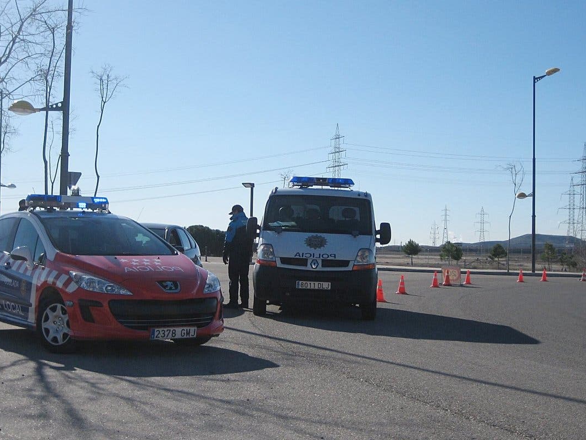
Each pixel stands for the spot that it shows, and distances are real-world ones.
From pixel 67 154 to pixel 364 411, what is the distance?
12.4 m

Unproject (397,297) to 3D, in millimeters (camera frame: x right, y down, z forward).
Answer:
(2600, 1937, 18725)

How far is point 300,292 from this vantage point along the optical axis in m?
12.2

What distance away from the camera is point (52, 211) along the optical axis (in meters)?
9.85

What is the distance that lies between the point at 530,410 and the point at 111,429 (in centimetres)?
327

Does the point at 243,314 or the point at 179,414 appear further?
the point at 243,314

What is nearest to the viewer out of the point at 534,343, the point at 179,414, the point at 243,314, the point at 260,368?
the point at 179,414

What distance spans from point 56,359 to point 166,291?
4.31 feet

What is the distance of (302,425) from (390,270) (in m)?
35.0

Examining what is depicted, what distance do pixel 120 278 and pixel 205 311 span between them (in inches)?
39.7

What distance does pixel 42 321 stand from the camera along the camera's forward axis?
827 centimetres

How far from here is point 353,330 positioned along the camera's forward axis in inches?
438

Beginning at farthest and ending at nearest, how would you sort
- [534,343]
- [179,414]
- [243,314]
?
[243,314]
[534,343]
[179,414]

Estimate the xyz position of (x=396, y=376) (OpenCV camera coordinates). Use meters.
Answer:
(1.00, 1.52, 7.32)

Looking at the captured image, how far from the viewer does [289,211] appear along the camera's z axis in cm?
1292

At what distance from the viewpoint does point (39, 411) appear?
5.53 meters

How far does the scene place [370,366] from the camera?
7826mm

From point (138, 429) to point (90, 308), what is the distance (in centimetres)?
295

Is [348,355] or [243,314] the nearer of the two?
[348,355]

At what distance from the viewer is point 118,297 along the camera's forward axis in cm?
784

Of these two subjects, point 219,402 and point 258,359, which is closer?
point 219,402

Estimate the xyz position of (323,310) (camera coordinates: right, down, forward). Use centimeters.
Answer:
(59, 174, 1445)

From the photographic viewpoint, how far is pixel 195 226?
56.7 meters
